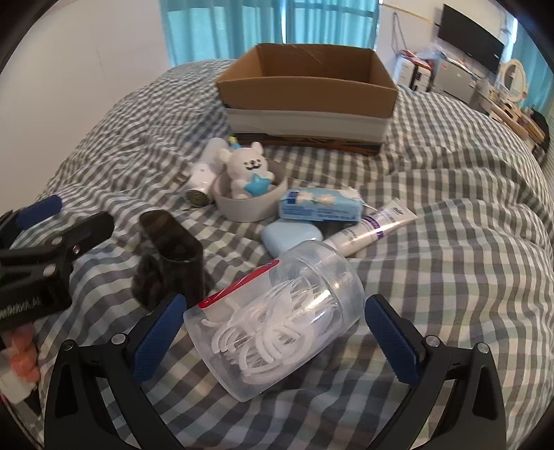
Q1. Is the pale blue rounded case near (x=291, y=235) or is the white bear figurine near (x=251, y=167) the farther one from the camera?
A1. The white bear figurine.

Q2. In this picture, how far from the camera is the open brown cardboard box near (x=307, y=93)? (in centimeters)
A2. 20.3 cm.

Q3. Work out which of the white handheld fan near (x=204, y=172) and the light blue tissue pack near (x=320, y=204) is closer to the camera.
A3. The light blue tissue pack.

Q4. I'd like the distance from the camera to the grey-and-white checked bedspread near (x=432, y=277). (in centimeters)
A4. 11.3 cm.

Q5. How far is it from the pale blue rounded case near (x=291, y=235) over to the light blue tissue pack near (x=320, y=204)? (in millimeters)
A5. 37 mm.

